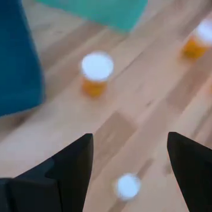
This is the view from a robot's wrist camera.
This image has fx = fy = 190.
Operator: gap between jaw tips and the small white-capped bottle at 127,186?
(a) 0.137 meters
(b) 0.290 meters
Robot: a
